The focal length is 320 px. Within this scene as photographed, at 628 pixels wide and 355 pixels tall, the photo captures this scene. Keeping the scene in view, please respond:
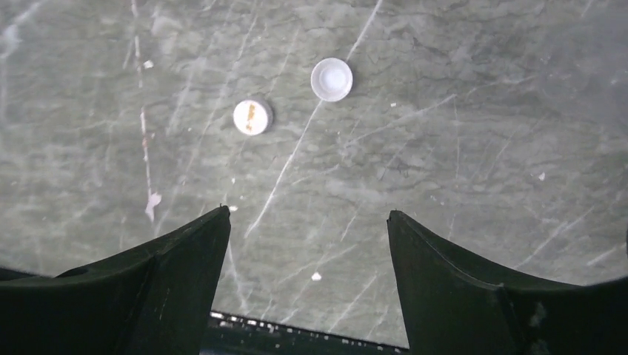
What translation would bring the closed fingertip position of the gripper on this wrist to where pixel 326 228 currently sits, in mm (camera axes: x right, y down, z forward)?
(12, 31, 151)

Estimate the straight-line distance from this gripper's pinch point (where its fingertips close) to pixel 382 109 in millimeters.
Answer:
138

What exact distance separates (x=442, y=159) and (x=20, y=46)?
1.209 ft

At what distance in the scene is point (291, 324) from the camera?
350mm

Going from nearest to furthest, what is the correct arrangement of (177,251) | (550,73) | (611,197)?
1. (177,251)
2. (550,73)
3. (611,197)

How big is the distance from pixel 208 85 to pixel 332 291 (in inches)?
8.98

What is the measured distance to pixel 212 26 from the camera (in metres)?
0.246

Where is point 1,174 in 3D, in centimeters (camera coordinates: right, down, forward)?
(-32.4, -0.1, 32.5)

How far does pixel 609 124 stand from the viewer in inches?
9.33

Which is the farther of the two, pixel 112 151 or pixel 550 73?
pixel 112 151

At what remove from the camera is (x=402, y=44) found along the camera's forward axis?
0.770ft

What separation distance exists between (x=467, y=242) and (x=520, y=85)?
0.452ft

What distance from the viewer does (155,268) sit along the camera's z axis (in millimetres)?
84

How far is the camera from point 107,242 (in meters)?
0.340

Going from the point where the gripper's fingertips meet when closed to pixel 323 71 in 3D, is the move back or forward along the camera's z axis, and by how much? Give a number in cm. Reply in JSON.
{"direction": "forward", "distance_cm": 9.0}

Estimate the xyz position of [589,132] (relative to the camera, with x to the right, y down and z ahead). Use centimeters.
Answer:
(20.5, -3.3, 24.1)

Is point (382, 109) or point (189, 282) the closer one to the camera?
point (189, 282)

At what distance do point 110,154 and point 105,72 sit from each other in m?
0.075

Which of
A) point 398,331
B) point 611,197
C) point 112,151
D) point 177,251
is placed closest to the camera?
point 177,251

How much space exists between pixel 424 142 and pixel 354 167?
0.199 ft

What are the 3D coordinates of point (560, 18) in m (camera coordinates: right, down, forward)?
(0.164, -0.107, 0.216)

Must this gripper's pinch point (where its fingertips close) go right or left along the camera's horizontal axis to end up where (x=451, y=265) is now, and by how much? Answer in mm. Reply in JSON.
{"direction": "right", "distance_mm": 39}

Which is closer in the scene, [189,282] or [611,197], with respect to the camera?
[189,282]

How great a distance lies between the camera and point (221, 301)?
35.1 centimetres

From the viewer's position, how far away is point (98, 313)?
6.3 cm

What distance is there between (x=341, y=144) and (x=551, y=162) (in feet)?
0.548

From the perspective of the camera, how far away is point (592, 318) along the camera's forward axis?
4.1 centimetres
